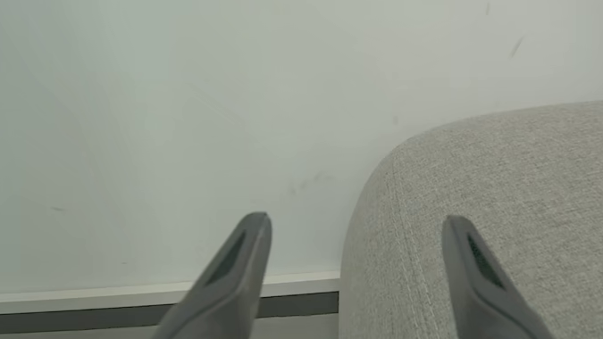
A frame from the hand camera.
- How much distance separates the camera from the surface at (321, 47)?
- 0.429 metres.
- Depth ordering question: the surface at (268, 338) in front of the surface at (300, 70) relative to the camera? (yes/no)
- No.
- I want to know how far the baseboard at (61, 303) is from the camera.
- 0.599 metres.
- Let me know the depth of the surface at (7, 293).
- 0.609 metres.
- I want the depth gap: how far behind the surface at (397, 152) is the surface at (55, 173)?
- 0.212 metres.
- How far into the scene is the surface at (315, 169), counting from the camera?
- 0.495 metres.
